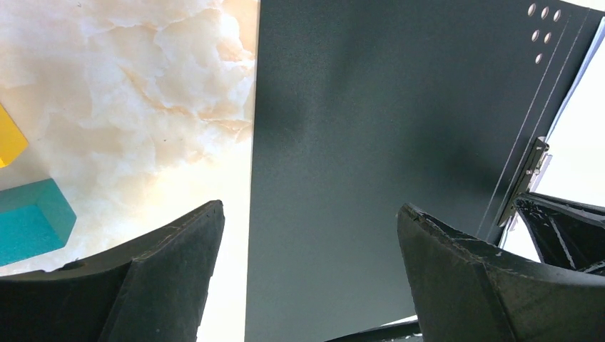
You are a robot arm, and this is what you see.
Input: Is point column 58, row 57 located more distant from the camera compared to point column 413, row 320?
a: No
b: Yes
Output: a
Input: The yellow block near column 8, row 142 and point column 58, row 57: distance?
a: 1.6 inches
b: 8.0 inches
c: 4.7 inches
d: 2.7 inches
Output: a
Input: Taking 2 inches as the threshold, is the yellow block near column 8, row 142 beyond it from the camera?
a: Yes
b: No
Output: a
